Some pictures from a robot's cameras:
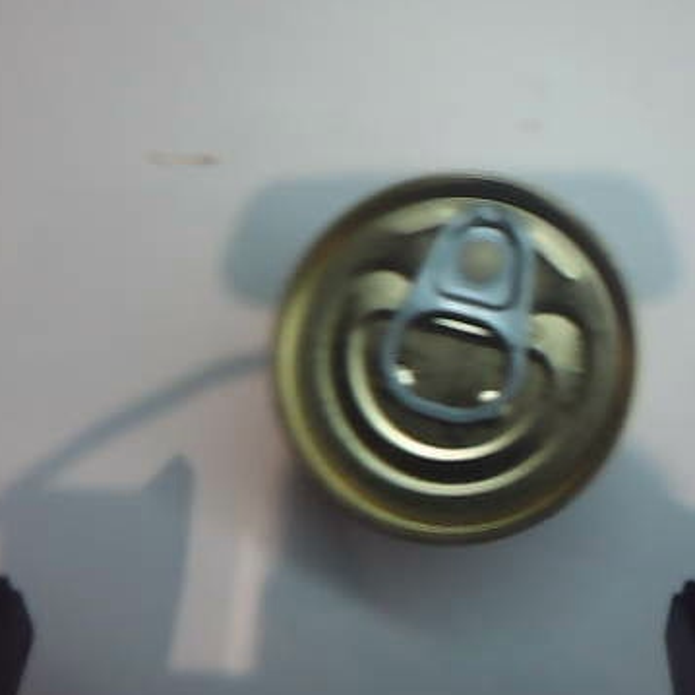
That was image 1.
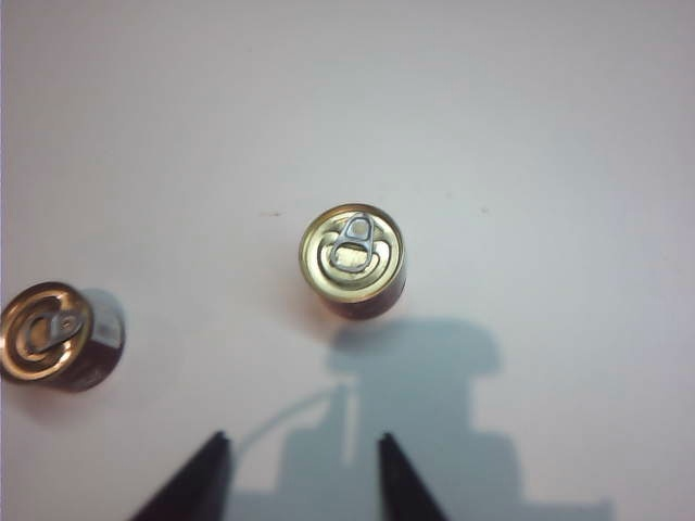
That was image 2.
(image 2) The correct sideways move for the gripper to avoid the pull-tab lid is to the right.
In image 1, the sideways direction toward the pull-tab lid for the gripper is right.
